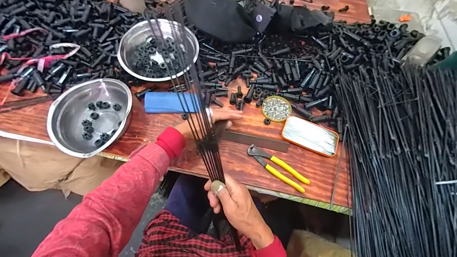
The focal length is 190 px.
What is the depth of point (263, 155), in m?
0.478
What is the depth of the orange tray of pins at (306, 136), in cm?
52.3
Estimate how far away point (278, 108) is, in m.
0.562
